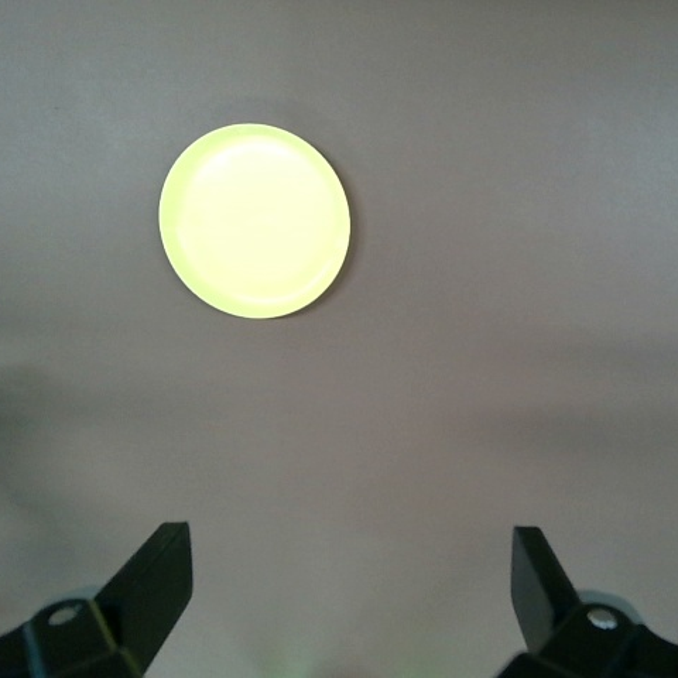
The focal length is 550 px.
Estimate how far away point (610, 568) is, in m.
0.629
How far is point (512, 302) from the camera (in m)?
0.561
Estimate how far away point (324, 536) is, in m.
0.621
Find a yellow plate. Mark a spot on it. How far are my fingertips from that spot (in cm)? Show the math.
Where the fingertips would meet: at (357, 540), depth: about 16.4 cm
Yellow plate: at (256, 221), depth: about 54.0 cm
Forward = object depth - fingertip depth = 54.0 - 16.4 = 37.6 cm
Right of the fingertips: about -12.5 cm
Down from the fingertips: about -17.9 cm
Distance = sqrt(forward^2 + right^2 + down^2) = sqrt(37.6^2 + (-12.5)^2 + (-17.9)^2) = 43.5 cm
